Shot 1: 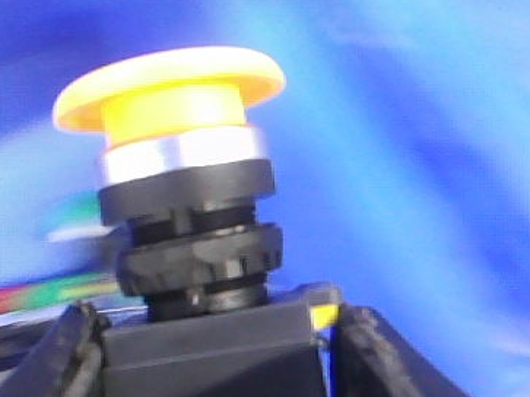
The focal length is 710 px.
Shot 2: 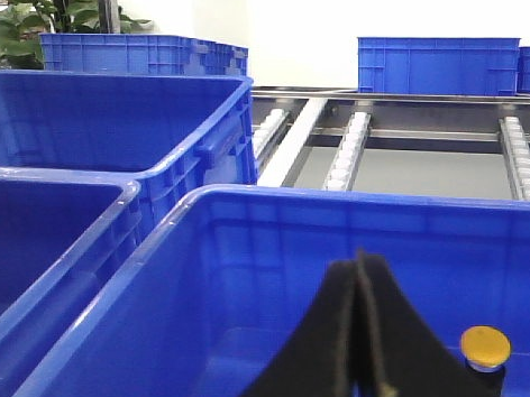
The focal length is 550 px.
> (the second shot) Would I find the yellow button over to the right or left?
right
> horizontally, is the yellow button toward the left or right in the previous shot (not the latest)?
left
